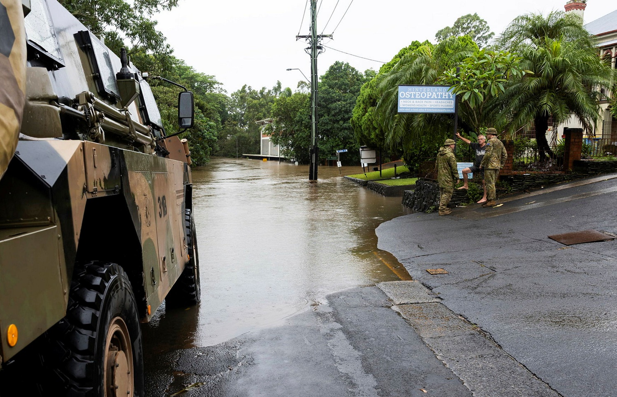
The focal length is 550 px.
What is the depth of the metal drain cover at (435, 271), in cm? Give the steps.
Edges: (427, 272), (446, 271)
Actual size ≈ 25.1 cm
Size in the image = √((446 − 427)² + (272 − 271)²) = 19 px
Distance = focal length × actual size / size in the image = 550 × 25.1 / 19 = 726.6 cm
